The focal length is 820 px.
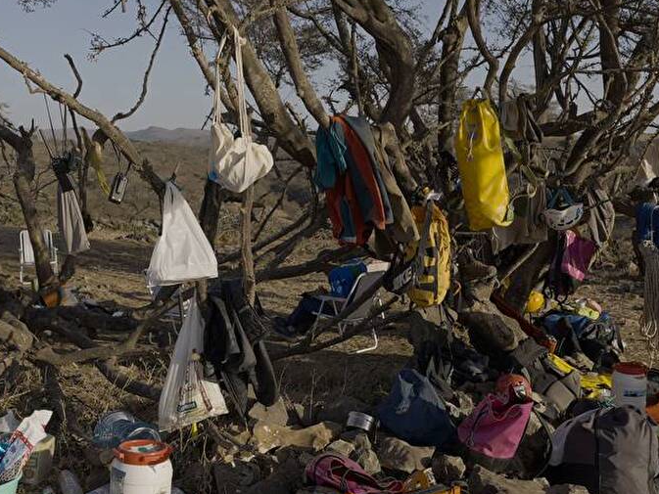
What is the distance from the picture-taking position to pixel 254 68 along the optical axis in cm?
428

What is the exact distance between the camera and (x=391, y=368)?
5.77 m

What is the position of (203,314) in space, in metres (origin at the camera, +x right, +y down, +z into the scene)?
(-0.63, 0.33, 4.08)

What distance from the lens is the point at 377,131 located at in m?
4.24

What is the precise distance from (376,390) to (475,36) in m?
2.34

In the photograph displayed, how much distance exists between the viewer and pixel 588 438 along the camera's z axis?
12.6 feet

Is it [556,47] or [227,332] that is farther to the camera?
[556,47]

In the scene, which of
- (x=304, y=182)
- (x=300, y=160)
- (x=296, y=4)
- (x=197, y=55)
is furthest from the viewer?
(x=304, y=182)

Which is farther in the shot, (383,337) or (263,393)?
(383,337)

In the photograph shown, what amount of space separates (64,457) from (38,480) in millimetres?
236

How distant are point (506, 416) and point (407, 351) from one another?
2274mm

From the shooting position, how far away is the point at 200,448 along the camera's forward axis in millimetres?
4226

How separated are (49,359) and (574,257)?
335cm

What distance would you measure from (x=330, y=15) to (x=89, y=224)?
8.28ft

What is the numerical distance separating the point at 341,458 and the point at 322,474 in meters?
0.12

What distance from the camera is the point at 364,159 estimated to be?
3.97 metres

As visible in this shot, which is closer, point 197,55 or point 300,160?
point 197,55

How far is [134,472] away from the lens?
3.51m

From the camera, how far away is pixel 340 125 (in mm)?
4028

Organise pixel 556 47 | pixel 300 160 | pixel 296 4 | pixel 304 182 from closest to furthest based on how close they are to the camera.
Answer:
pixel 300 160
pixel 296 4
pixel 556 47
pixel 304 182

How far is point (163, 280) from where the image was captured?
149 inches

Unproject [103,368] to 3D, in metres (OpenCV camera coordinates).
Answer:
(-1.41, 0.75, 5.06)

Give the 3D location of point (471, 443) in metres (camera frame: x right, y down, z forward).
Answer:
(0.68, 0.95, 4.05)
